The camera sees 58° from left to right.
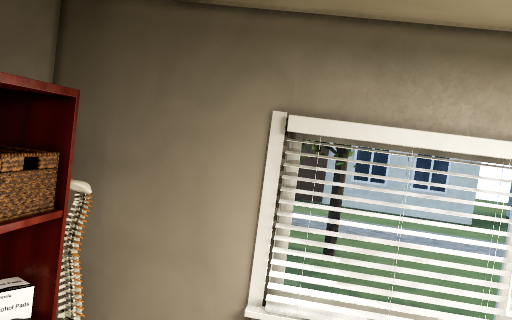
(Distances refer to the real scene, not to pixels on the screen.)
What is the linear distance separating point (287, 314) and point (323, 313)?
0.164 metres

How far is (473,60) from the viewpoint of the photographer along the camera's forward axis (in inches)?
63.67

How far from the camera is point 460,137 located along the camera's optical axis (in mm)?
1571

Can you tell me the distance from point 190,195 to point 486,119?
43.66 inches

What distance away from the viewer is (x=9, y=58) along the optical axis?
5.161ft

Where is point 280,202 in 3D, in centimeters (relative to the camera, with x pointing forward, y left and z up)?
(167.0, -8.9, -15.4)

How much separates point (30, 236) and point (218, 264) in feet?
2.196

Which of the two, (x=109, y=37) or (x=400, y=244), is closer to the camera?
(x=400, y=244)

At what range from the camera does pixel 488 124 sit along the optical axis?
5.307 ft

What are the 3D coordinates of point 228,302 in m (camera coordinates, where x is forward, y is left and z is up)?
(1.768, 0.106, -0.547)

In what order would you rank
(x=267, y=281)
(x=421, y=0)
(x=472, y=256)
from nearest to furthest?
(x=421, y=0) → (x=472, y=256) → (x=267, y=281)

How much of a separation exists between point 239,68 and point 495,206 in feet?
3.374

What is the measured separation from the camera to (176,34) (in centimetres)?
176.1

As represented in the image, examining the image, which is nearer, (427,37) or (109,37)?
(427,37)

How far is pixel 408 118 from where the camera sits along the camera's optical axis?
1.654m

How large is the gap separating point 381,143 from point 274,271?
2.075 ft

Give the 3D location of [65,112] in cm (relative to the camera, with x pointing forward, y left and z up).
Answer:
(141.5, 58.5, 14.6)

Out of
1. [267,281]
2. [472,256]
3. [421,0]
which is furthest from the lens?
[267,281]

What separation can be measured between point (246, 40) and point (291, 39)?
0.552 ft

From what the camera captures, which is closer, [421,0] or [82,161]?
[421,0]

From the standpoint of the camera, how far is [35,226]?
56.74 inches

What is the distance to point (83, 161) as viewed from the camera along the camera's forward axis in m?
1.830

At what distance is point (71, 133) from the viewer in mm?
1415
